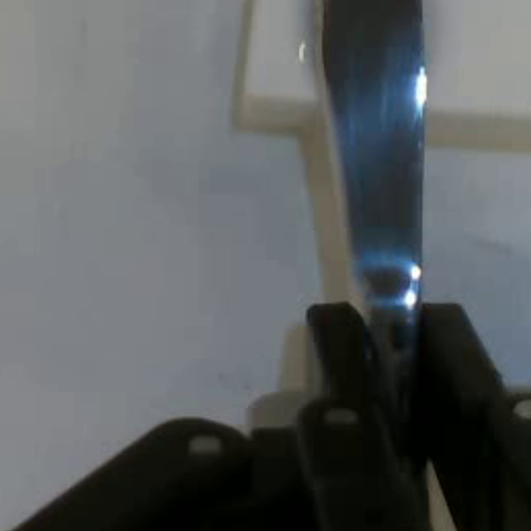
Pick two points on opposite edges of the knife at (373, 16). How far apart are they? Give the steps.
Actual span ≈ 1.4 cm
Endpoints: (323, 19), (423, 14)
Span in pixels = √((423 − 323)² + (19 − 14)²) = 100 px
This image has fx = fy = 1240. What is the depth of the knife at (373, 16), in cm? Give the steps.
Depth = focal length × actual span ÷ span in pixels = 1240 × 1.4 ÷ 100 = 17.4 cm
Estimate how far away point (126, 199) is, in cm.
23.2
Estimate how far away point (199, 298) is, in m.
0.225
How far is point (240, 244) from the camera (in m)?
0.226
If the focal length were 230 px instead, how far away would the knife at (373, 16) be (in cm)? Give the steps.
Depth = focal length × actual span ÷ span in pixels = 230 × 1.4 ÷ 100 = 3.2 cm
